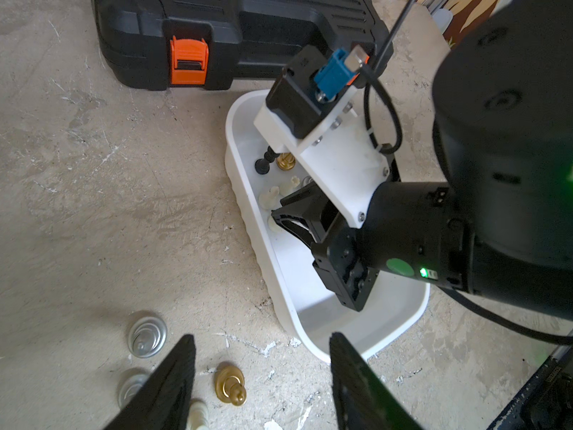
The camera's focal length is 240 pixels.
Question: Can you measure pixel (x=552, y=45) to pixel (x=311, y=28) (centimeters)? Just the number.
Answer: 29.7

Question: need distance pixel (x=90, y=42) to pixel (x=201, y=335)
Measure in centimeters. Just the number.
Answer: 31.3

Question: In this photo, does pixel (x=90, y=42) lie less than 46 centimetres from the point the shot was taken from? True or false?
Answer: True

Question: How far back from the lens is pixel (x=201, y=335) (centimeters)? Just the number.
Answer: 21.2

Question: Which is closest to the camera between pixel (x=57, y=372) and pixel (x=311, y=28)?
Answer: pixel (x=57, y=372)

Question: I'd like the distance from the camera to pixel (x=552, y=45). Measure in centimeters. Just the number.
Answer: 7.0

Question: Where along the depth axis is pixel (x=191, y=215), counting from the camera (centimeters)? Just the number.
Answer: 23.8

